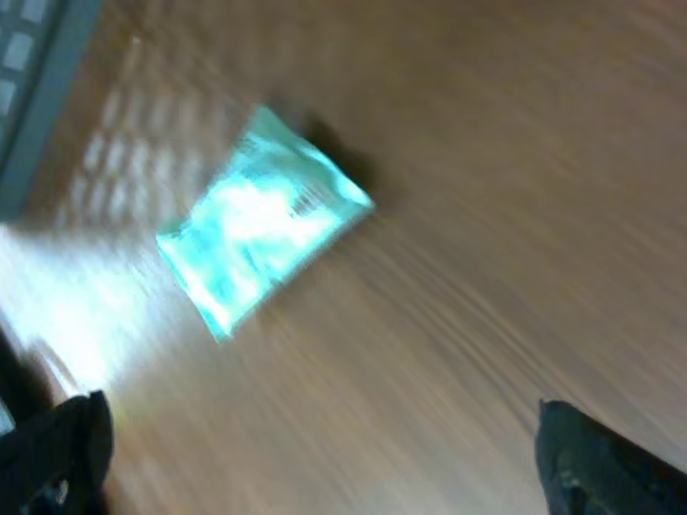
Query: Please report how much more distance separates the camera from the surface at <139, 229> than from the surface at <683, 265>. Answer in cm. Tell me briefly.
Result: Roughly 13.5 centimetres.
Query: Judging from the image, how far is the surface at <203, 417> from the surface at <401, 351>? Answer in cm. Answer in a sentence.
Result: It comes to 15.9 centimetres.
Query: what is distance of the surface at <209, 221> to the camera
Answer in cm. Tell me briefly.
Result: Close to 26.5 centimetres.
